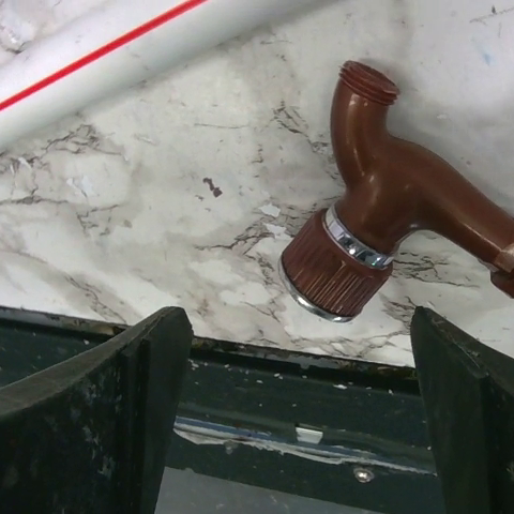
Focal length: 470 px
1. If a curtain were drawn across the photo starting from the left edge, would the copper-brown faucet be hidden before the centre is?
no
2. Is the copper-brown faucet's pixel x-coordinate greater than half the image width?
yes
